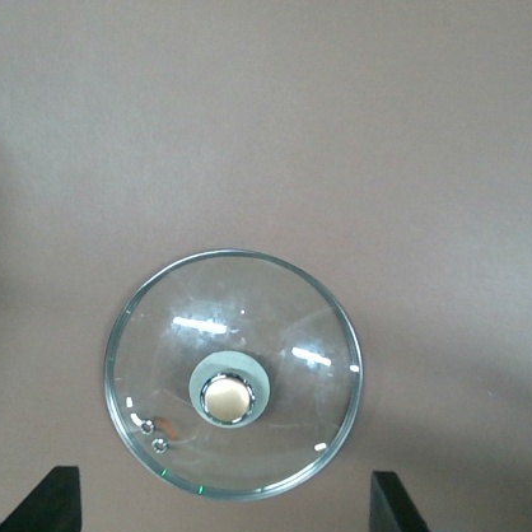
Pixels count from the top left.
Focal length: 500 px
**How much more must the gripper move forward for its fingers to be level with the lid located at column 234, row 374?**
Roughly 25.3 centimeters.

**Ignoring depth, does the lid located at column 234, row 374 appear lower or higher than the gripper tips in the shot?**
Higher.

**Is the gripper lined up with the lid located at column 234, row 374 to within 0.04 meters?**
Yes.

